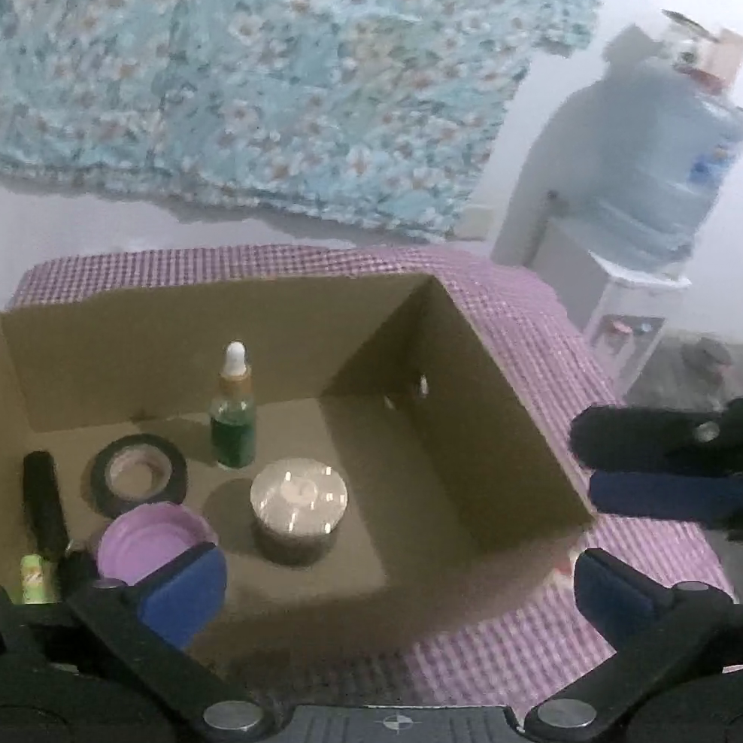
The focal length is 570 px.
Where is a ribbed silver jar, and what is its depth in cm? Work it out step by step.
Position in the image: (298, 499)
Opposite edges: (298, 458), (298, 564)
Size in the image = 564 - 458 = 106 px
Actual size ~ 6.4 cm
Distance from the camera = focal length * actual size / size in the image = 570 * 6.4 / 106 = 34.4 cm
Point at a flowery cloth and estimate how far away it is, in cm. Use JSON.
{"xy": [189, 59], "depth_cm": 72.4}
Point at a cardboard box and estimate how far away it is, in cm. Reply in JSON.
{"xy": [495, 450], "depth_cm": 34.1}
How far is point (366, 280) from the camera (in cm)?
37.4
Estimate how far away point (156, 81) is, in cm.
73.1
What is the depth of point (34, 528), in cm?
28.8
